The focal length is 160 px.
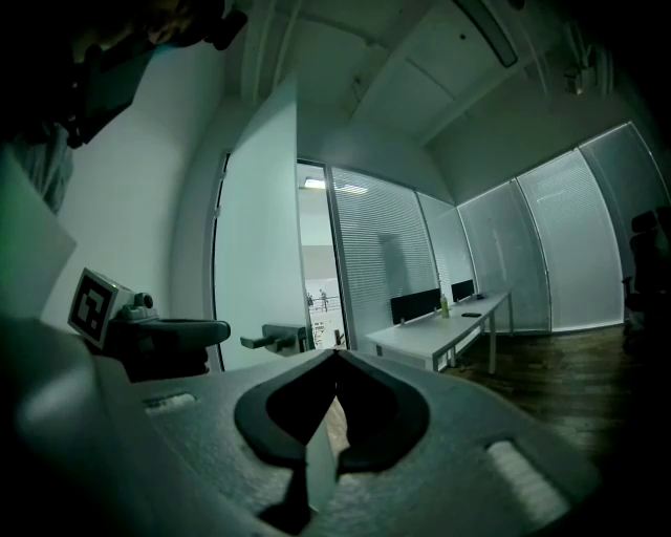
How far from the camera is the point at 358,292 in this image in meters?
1.26

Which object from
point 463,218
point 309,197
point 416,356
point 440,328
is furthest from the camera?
point 309,197

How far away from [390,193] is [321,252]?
1849mm

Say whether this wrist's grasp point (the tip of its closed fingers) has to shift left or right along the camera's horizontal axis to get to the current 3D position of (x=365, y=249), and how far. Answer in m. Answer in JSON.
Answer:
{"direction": "right", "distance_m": 0.258}

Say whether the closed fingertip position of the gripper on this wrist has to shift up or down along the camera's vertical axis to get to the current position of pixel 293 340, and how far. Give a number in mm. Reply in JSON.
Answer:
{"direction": "down", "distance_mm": 90}

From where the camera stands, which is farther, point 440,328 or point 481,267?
point 481,267

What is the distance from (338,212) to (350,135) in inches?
45.04

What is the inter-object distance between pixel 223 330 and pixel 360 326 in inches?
46.28

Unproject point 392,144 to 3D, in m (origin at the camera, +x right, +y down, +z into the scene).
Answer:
(0.812, -1.807, 1.880)

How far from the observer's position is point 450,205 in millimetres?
2236

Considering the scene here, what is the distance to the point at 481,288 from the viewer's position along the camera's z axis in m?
2.07

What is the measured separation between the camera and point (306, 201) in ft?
10.87

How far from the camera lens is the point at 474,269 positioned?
2.17 meters

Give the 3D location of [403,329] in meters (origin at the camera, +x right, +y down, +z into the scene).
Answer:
(0.534, 0.495, 1.171)

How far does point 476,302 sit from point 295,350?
205.9 centimetres

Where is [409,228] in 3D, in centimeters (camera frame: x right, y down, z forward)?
(81.9, -45.4, 166.1)

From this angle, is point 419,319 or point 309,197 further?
point 309,197

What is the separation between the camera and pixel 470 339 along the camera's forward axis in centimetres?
194.5

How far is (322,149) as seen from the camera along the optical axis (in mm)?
1363

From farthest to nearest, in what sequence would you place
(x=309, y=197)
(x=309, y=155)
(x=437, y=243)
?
(x=309, y=197)
(x=437, y=243)
(x=309, y=155)

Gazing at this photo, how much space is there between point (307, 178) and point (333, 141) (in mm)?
989

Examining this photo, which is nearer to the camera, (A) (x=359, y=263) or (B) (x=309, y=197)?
(A) (x=359, y=263)

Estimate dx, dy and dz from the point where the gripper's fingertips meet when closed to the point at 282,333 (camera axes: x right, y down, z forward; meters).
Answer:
(-0.110, 0.086, 0.210)

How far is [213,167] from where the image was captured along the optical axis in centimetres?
92.0

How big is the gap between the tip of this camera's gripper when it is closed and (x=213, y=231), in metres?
1.17

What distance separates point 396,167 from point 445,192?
115.4 centimetres

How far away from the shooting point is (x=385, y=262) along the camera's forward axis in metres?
1.43
